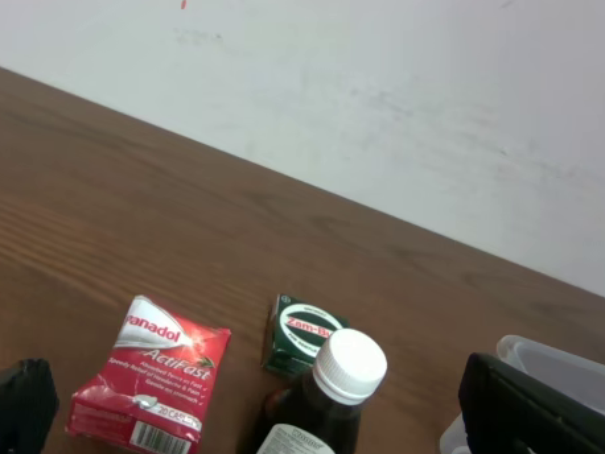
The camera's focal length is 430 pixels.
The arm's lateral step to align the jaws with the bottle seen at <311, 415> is 3.1 centimetres to the right.
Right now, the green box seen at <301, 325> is 24.6 centimetres from the gripper tips.
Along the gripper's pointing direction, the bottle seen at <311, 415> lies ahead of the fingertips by 7.3 centimetres.
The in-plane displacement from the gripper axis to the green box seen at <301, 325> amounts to 4.2 centimetres to the right and 14.3 centimetres down.
